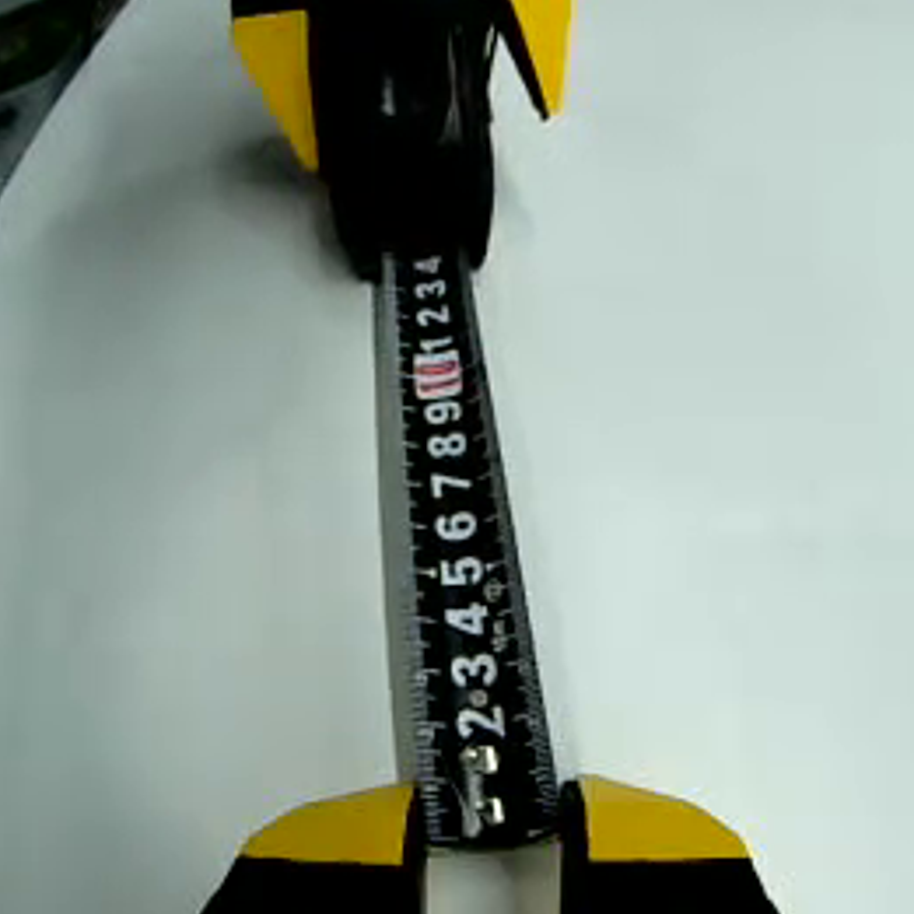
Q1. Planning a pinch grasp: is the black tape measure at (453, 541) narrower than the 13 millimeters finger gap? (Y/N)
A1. N.

